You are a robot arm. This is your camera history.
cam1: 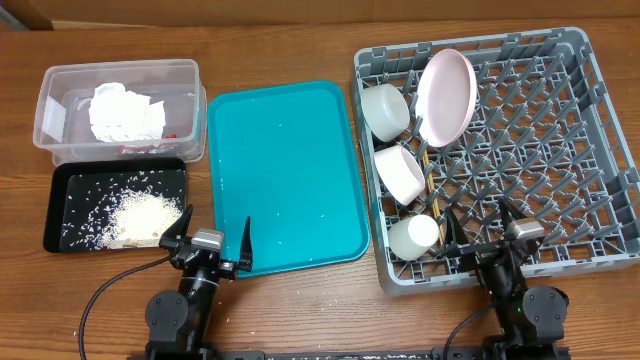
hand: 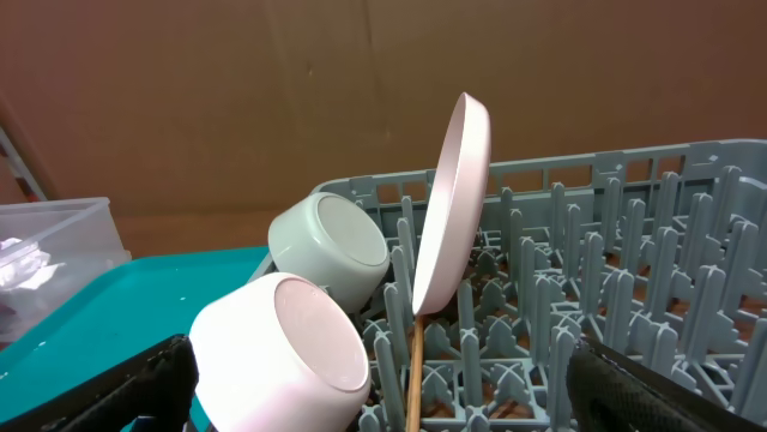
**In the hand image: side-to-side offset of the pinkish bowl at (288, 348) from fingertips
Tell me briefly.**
I'd say 5 centimeters left.

